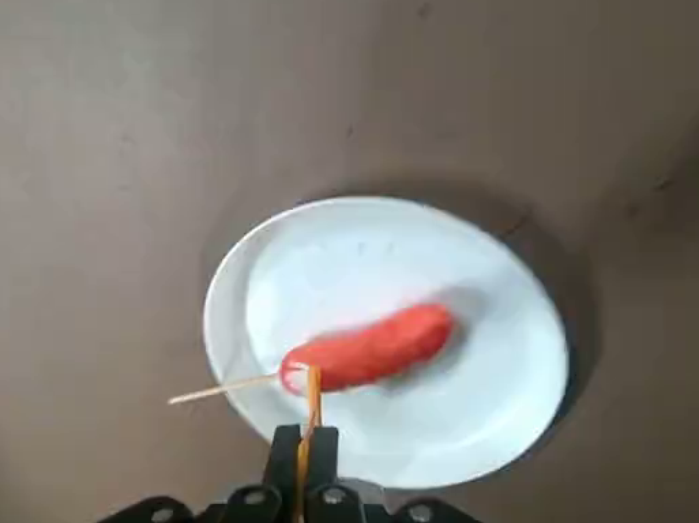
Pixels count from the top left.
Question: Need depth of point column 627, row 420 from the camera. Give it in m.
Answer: 0.273m from the camera.

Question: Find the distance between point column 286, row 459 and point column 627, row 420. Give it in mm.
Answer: The distance is about 219mm.

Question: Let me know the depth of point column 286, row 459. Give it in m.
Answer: Point column 286, row 459 sits about 0.126m away.

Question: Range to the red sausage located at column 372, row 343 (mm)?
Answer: The depth is 259mm.

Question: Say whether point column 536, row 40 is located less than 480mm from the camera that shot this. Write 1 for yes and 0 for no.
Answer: 1

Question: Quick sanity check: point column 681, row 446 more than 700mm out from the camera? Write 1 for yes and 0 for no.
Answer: 0

